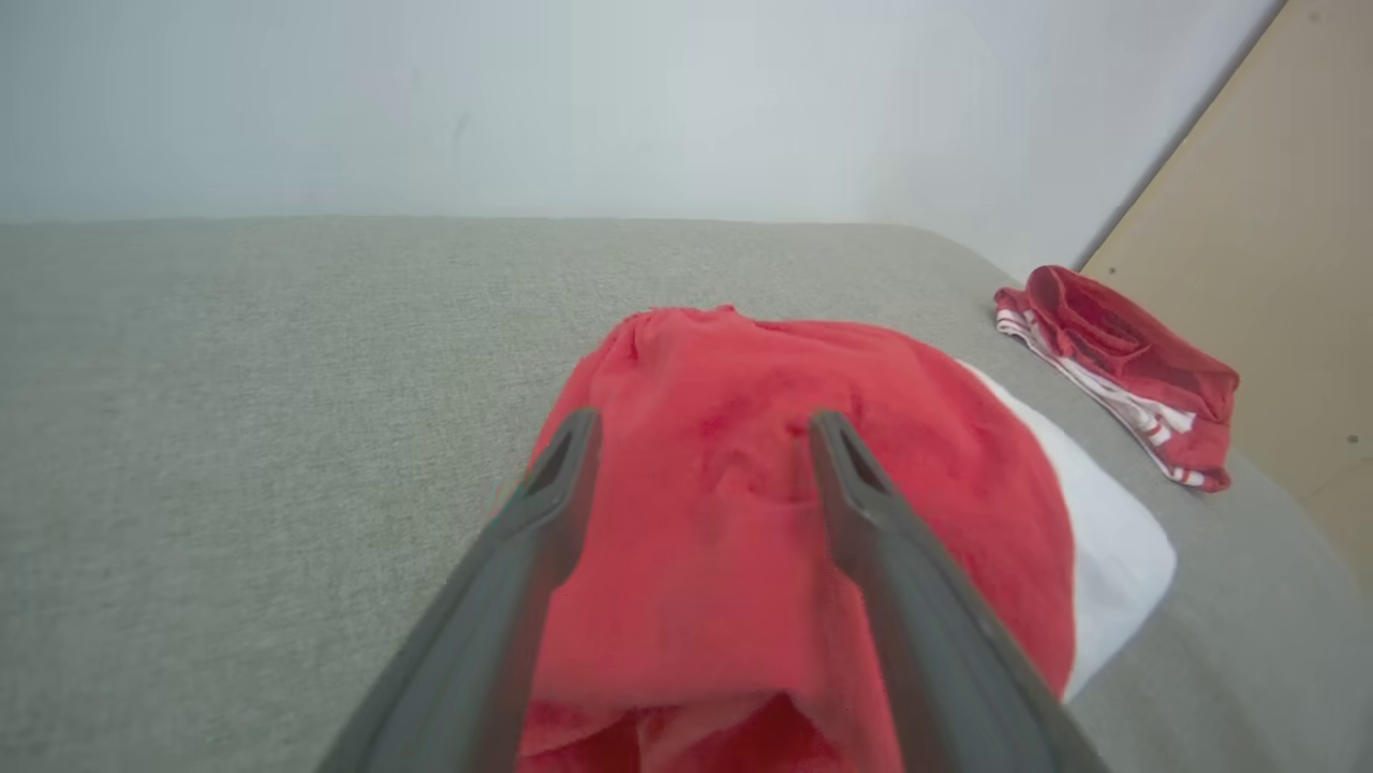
Query: How wide does the garment at <1151, 377> measure?
Result: Roughly 6.8 centimetres
